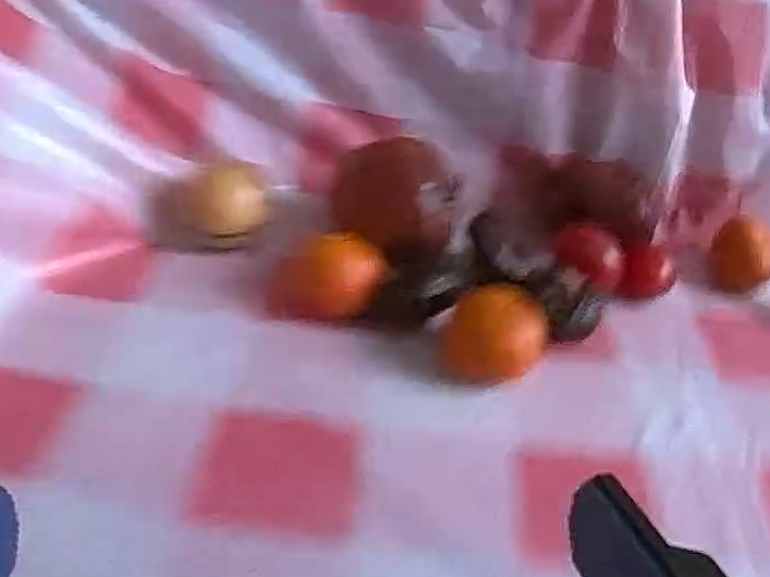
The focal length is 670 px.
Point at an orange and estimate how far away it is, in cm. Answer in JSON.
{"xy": [495, 334], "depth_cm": 24.3}
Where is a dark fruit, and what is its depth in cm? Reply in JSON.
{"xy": [392, 197], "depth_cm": 27.7}
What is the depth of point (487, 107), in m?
0.330
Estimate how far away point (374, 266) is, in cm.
27.5
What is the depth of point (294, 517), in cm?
20.5
